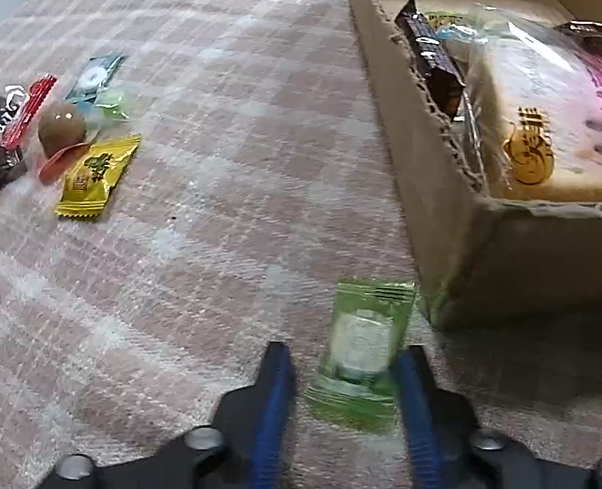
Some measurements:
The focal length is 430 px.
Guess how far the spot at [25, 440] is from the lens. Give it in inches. around 4.5 in
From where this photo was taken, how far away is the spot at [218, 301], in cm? around 14.2 cm
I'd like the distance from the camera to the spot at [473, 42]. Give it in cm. around 14.6 cm
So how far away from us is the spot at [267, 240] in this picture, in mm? around 153 mm
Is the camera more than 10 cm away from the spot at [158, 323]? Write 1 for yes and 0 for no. 1
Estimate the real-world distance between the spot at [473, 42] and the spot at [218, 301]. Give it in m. around 0.136 m
